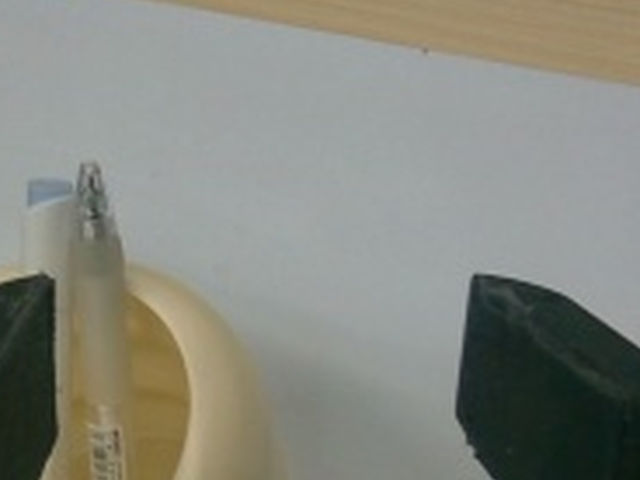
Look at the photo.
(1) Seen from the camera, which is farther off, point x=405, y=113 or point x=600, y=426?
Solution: Point x=405, y=113.
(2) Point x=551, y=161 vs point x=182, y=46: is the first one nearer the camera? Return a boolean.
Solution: True
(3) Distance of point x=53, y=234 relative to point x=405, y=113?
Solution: Around 21 cm.
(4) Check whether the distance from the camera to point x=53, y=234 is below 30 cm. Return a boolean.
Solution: True
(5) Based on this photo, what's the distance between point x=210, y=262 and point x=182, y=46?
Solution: Around 14 cm.
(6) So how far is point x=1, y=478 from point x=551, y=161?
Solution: Around 27 cm.
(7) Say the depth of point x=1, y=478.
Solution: Around 7 cm.
